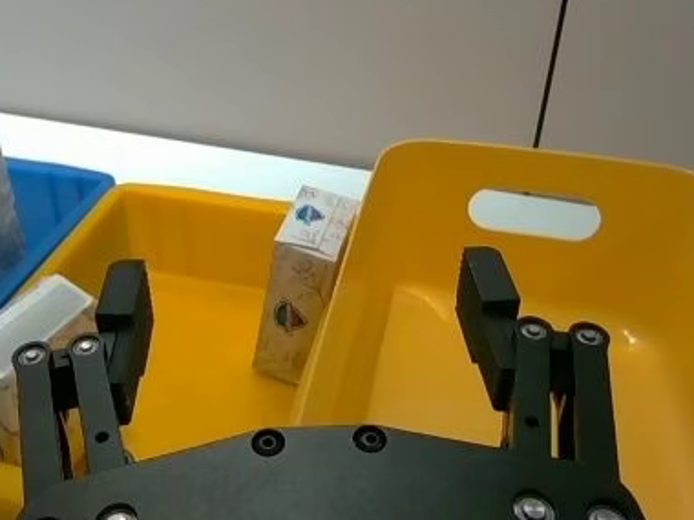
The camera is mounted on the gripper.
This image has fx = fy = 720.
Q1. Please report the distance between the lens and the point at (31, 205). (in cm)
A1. Looks like 50.4 centimeters.

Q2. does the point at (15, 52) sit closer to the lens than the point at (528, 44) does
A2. Nope.

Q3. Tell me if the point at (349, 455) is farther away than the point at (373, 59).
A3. Nope.

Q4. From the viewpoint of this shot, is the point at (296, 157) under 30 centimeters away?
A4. Nope.

